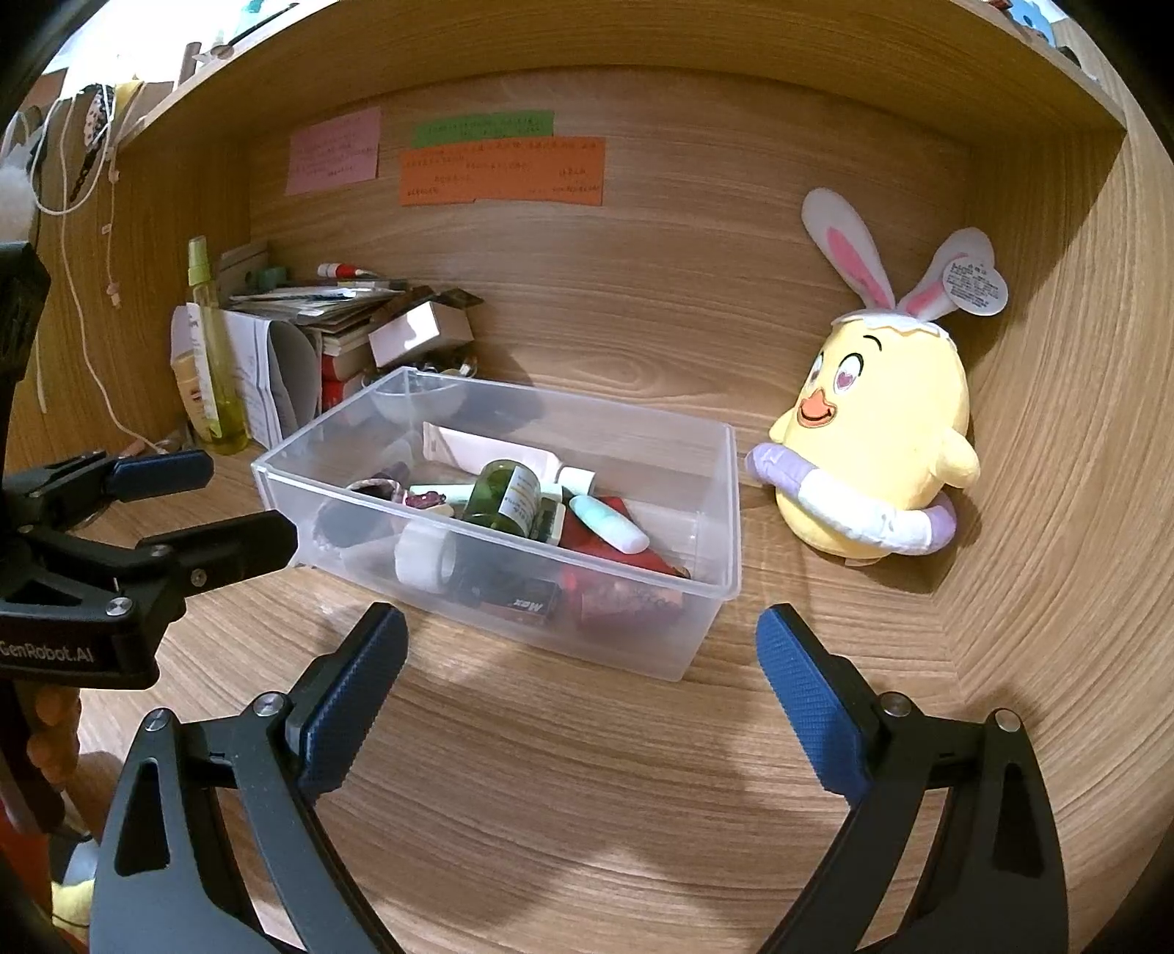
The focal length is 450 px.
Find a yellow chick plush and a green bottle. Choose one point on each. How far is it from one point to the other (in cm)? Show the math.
Yellow chick plush: pixel (870, 442), depth ~ 22.6 cm
Green bottle: pixel (507, 492), depth ~ 25.7 cm
Gap across the image ~ 21.4 cm
Depth gap = 25.7 - 22.6 = 3.1 cm
Distance = sqrt(gap across the image**2 + depth gap**2) = sqrt(21.4**2 + 3.1**2) = 21.6 cm
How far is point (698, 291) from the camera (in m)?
0.349
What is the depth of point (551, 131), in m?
0.301
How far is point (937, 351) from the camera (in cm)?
20.6
